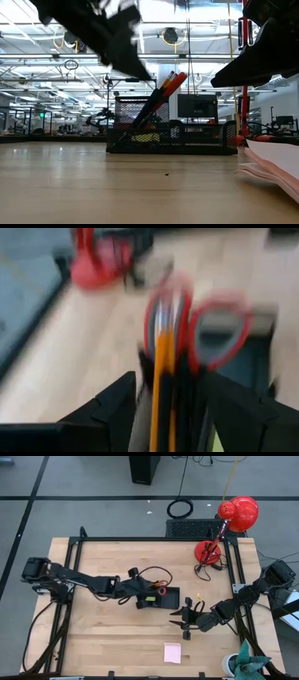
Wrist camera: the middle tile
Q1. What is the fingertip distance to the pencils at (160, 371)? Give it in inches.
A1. 0.2 inches

